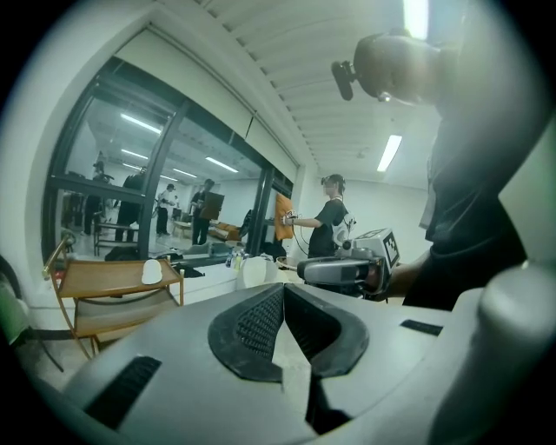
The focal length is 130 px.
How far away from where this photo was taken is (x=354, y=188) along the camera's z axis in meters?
3.336

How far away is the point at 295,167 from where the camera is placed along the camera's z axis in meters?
3.072

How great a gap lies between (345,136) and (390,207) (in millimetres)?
2221

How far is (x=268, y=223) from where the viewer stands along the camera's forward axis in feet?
8.356

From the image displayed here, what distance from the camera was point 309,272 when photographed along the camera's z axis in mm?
159

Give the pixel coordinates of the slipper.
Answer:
(153,271)

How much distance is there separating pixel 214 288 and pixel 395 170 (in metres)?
4.132

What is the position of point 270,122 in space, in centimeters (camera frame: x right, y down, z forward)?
(-15.2, -155.6, 177.3)

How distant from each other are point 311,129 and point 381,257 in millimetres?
2687

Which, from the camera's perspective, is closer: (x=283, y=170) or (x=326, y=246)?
(x=326, y=246)

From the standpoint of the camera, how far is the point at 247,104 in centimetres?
141.0

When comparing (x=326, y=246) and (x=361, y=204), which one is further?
(x=361, y=204)

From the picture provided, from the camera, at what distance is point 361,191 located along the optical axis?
3243mm

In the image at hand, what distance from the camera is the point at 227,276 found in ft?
4.542

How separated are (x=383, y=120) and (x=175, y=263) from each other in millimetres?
3345

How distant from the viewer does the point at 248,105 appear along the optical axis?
1.431 meters

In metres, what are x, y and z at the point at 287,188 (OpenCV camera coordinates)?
(0.178, -0.766, 2.984)
